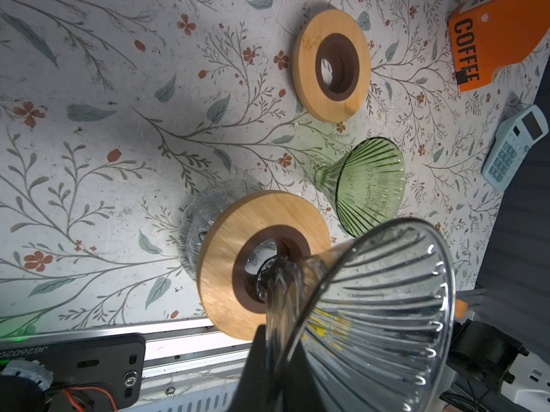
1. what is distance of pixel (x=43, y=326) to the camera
I'd estimate 19.3cm.
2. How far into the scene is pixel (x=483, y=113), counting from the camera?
44.7cm.
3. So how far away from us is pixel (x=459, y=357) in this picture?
It's roughly 38.5cm from the lens.
